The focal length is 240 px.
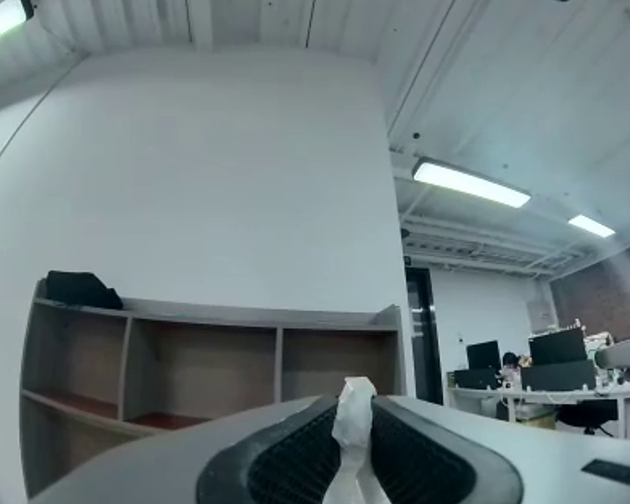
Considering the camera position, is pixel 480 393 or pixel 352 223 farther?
pixel 480 393

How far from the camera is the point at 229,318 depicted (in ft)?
1.863

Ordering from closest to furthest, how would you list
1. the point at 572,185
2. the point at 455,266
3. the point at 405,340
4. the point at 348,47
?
the point at 405,340 → the point at 348,47 → the point at 572,185 → the point at 455,266

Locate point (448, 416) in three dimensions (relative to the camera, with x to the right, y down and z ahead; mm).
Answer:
(48, 62, 70)

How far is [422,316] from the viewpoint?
11.546 ft

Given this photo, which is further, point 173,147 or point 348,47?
point 348,47

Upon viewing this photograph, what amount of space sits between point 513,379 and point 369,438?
3.062m

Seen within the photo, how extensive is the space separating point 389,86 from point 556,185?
7.494 feet

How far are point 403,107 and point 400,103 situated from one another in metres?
0.041

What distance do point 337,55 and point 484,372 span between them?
3.393 metres

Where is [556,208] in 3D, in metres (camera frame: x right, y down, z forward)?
(3.007, -0.636, 2.158)

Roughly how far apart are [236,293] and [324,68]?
1274 millimetres

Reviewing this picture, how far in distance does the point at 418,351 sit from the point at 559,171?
3070mm

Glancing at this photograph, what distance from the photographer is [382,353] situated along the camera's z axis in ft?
1.813

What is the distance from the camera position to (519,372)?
1.856 meters

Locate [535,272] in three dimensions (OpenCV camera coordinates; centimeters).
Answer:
(437.4, 34.5, 363.1)

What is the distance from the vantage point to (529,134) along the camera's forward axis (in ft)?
4.961

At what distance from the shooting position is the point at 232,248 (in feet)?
2.193

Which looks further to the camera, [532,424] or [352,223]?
[532,424]

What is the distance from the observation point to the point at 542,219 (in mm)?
2451

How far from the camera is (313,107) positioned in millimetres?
993

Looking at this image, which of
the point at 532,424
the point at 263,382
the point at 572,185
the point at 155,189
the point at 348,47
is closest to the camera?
the point at 263,382

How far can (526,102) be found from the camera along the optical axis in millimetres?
1282
